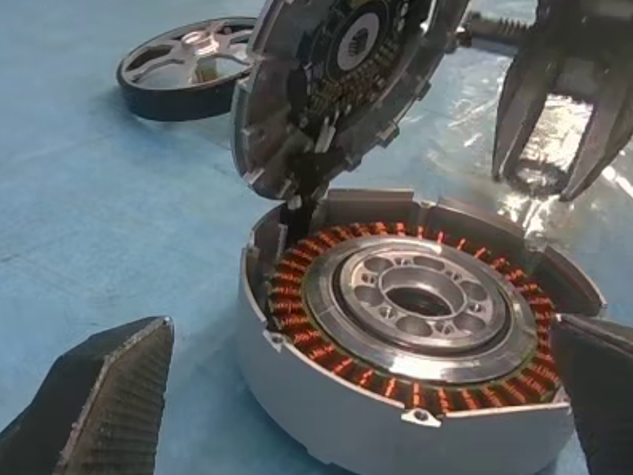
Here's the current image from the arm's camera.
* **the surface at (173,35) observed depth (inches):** 13.0
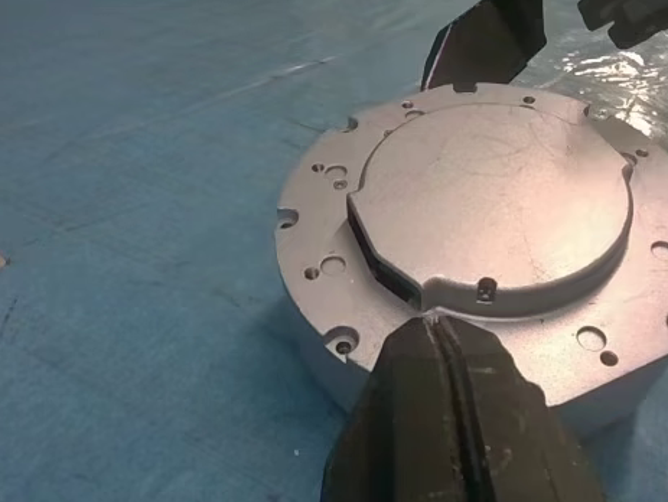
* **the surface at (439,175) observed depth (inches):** 4.9
